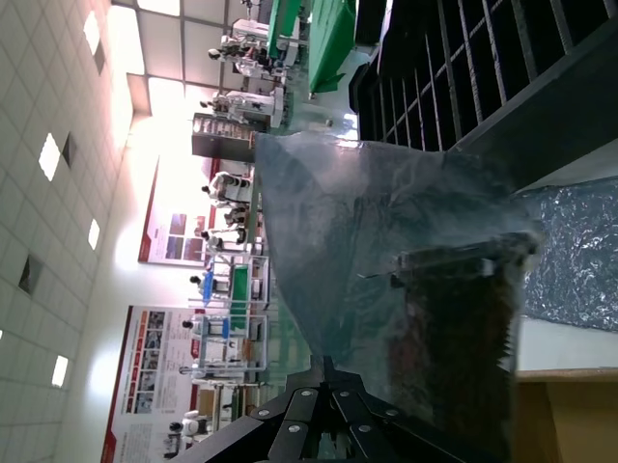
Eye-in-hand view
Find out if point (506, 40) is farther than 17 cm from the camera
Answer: Yes.
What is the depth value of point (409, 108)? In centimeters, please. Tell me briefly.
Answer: Close to 54.9 cm.
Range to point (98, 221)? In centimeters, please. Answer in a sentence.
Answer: It's 717.1 cm away.
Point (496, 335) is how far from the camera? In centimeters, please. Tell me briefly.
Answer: Maybe 19.8 cm.
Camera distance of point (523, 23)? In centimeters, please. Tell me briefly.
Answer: Roughly 33.8 cm from the viewpoint.
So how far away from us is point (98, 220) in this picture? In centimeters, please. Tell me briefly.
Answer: 711.4 cm from the camera.
